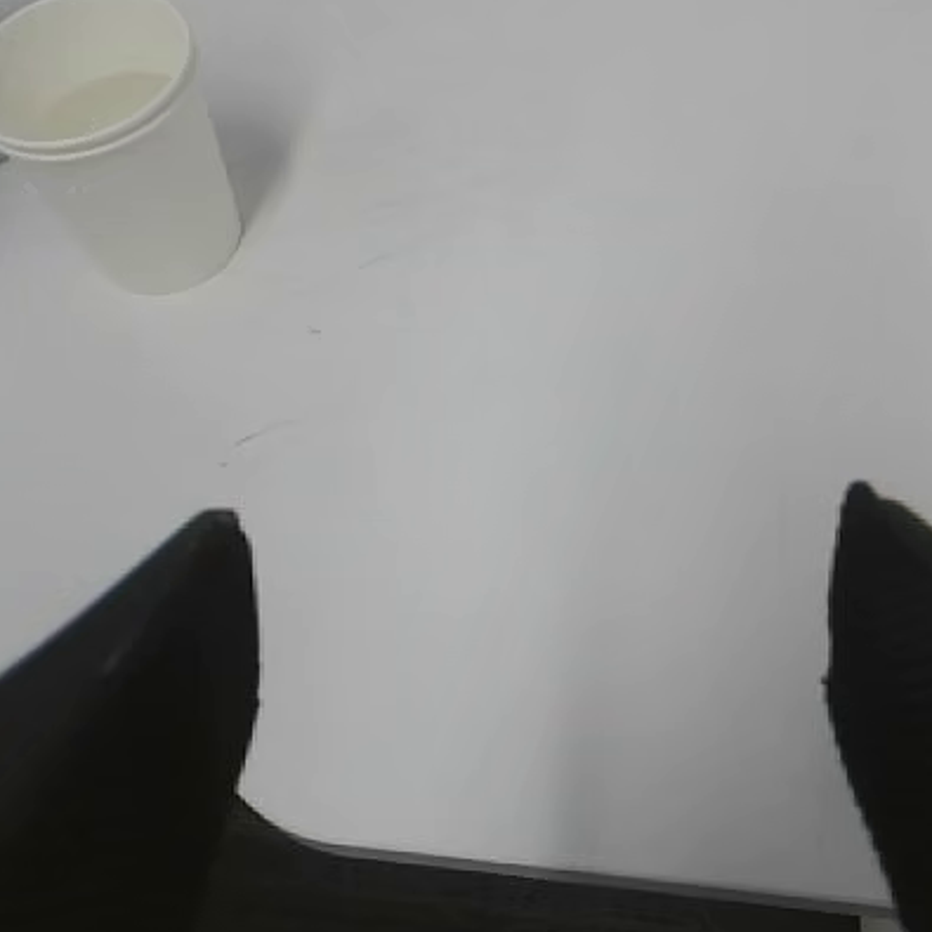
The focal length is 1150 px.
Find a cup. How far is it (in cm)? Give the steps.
Pixel: (79, 86)
Edges: (49, 200), (195, 69)
Size in the image = √((195 − 49)² + (200 − 69)²) = 196 px
True size ≈ 6.3 cm
Distance = focal length × true size / size in the image = 1150 × 6.3 / 196 = 37.0 cm
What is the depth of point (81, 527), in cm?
37.3
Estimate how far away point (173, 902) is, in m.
0.093
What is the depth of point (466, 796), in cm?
31.9
